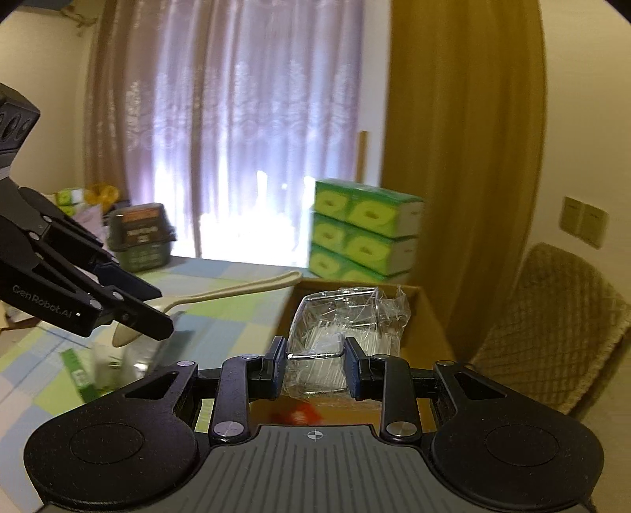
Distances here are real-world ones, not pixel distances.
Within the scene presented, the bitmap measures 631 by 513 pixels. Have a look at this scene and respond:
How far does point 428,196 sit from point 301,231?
40.55 inches

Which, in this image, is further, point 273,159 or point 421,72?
point 273,159

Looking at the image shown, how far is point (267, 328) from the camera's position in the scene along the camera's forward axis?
57.0 centimetres

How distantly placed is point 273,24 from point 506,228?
1535 mm

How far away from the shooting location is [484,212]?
2.419 ft

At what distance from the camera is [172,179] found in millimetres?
1535

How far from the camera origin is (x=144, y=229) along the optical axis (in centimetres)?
69.3

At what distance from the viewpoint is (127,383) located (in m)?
0.358

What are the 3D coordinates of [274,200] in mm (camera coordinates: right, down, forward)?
(-225, -407, 1627)

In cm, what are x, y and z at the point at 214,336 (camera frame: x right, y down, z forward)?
(-19.0, 12.0, 53.3)

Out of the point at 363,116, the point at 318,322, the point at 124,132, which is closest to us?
the point at 318,322

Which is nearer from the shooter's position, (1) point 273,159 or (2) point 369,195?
(2) point 369,195

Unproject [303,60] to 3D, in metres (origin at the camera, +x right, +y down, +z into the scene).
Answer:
(-0.055, -1.127, 1.280)

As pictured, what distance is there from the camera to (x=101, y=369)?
35.0 cm

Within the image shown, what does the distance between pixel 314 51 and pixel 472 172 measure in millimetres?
1145

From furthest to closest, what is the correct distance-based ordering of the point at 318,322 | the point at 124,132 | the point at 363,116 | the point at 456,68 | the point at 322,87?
the point at 124,132, the point at 322,87, the point at 363,116, the point at 456,68, the point at 318,322

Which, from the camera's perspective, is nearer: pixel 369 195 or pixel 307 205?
pixel 369 195

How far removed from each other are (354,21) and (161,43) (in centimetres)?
113.8

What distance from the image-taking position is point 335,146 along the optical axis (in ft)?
4.795

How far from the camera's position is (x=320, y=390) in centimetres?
12.4

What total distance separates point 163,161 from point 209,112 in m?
0.400

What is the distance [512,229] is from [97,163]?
234.1 centimetres

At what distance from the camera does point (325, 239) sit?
2.415ft
